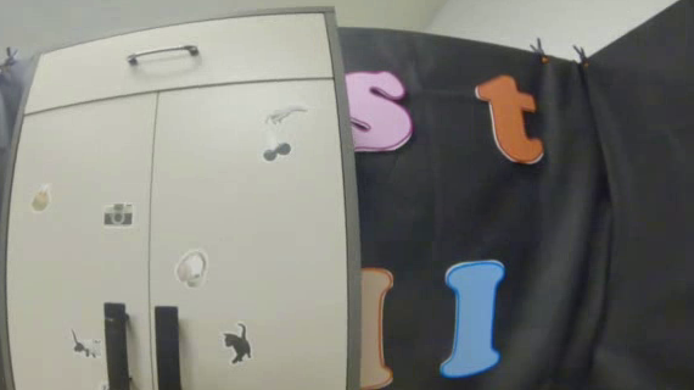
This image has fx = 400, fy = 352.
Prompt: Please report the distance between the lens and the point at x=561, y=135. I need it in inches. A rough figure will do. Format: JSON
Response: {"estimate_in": 38}

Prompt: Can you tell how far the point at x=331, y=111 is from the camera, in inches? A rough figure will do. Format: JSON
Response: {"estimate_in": 21}

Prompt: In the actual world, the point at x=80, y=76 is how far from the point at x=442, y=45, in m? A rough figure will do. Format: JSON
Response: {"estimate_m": 0.91}

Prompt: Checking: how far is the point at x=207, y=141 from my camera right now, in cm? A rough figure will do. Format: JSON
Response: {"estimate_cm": 49}

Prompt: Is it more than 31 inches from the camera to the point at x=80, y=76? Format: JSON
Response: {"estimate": false}

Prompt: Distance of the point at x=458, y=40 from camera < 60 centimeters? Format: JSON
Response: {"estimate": false}

